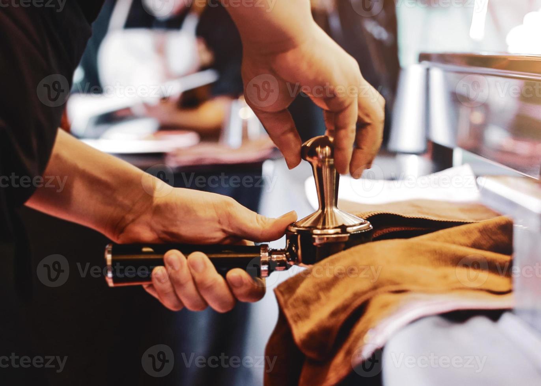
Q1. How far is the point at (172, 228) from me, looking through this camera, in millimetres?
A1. 654 millimetres

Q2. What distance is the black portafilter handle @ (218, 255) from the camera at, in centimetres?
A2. 57.3 centimetres

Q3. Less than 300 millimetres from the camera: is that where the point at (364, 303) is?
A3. nope

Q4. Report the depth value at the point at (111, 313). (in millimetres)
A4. 657 millimetres

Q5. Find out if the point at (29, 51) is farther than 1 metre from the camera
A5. nope

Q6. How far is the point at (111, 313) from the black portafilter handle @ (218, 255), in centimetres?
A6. 14.0 centimetres

